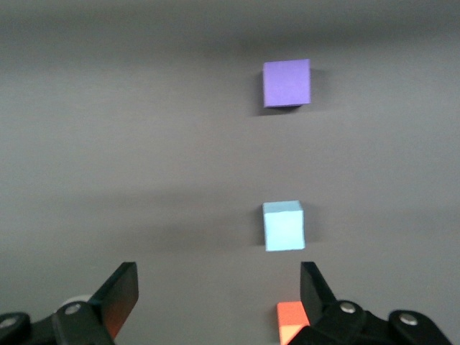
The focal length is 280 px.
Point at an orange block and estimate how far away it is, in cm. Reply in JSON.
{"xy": [291, 321], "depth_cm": 46.9}
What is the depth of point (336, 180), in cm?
46.7
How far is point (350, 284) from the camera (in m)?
0.50
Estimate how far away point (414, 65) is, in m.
0.43
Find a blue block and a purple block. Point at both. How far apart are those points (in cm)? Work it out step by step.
Blue block: at (283, 226), depth ~ 42.1 cm
Purple block: at (285, 83), depth ~ 39.2 cm
Difference in the image plane ~ 20.6 cm
Depth difference = 42.1 - 39.2 = 2.9 cm
Distance = sqrt(difference in the image plane**2 + depth difference**2) = sqrt(20.6**2 + 2.9**2) = 20.8 cm
